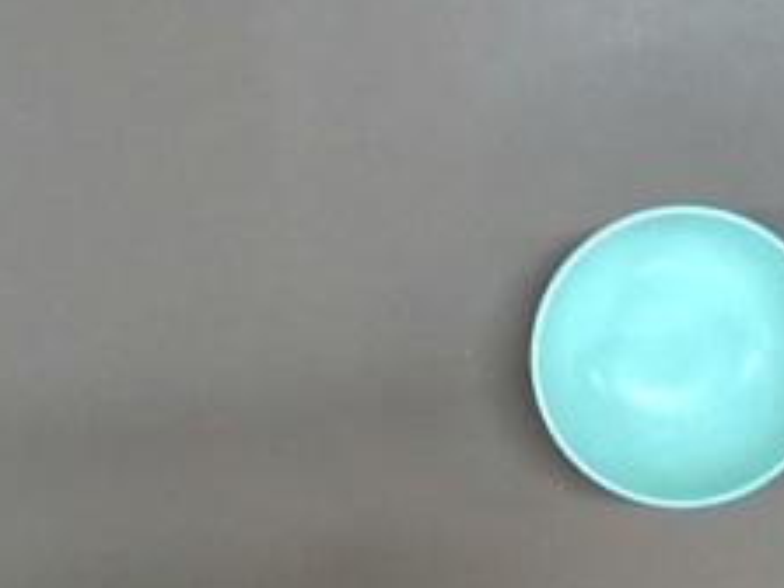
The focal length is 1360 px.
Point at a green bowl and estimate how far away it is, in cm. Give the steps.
Position in the image: (680, 348)
Opposite edges: (684, 208), (684, 505)
Span in the image = 505 - 208 = 297 px
Physical span ≈ 13.5 cm
Depth = focal length × physical span / span in the image = 1360 × 13.5 / 297 = 61.8 cm
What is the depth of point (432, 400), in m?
0.652
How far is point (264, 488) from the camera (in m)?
0.658
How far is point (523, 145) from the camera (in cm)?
63.6
